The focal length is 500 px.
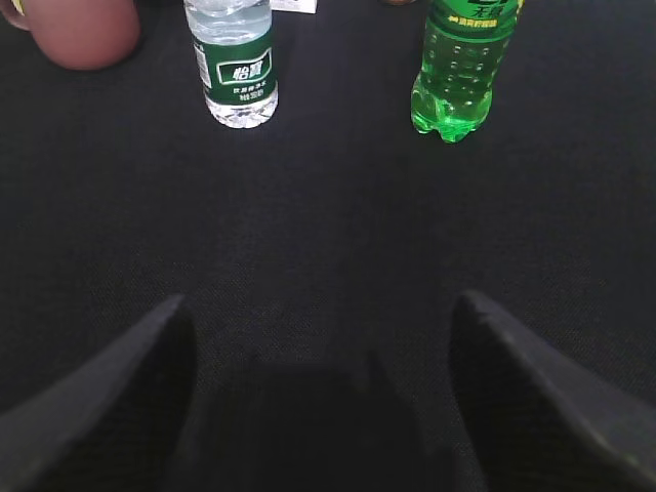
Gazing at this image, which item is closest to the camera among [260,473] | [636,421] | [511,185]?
[636,421]

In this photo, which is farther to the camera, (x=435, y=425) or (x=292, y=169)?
(x=292, y=169)

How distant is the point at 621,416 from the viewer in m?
0.07

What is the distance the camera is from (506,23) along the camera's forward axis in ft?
0.93

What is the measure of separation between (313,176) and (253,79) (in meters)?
0.08

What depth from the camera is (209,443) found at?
235mm

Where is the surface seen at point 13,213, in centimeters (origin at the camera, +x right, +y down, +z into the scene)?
(-19.9, -0.9, 31.9)

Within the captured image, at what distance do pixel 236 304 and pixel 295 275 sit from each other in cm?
3.7

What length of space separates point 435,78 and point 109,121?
23.5 cm

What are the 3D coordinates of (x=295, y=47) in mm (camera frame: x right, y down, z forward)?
(-29, -152, 427)

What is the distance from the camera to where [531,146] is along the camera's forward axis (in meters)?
0.35

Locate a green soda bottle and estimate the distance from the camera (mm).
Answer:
[463, 64], 305 mm

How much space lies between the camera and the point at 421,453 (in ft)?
0.76

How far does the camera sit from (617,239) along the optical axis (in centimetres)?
30.1

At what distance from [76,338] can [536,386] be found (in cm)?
25.2

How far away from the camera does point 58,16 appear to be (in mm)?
370

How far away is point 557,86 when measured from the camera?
1.281ft

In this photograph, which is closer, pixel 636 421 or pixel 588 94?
pixel 636 421
